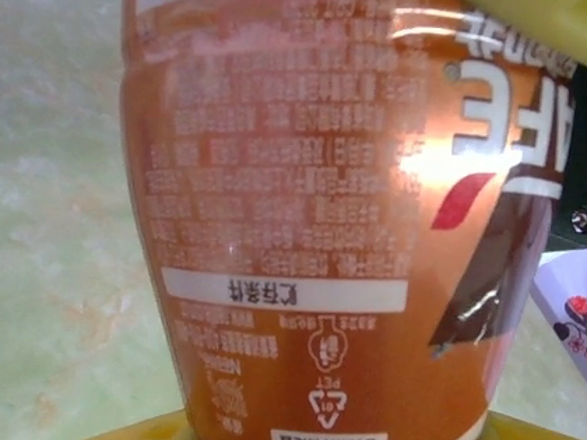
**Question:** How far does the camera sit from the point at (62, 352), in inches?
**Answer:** about 10.4 inches

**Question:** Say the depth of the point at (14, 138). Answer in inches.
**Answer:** about 12.4 inches

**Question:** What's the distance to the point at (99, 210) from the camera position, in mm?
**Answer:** about 325 millimetres

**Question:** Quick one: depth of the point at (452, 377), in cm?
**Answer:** about 6.0 centimetres

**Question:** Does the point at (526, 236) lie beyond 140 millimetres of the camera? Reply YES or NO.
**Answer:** NO

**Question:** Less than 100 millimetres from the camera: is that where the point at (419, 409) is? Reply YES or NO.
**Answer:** YES

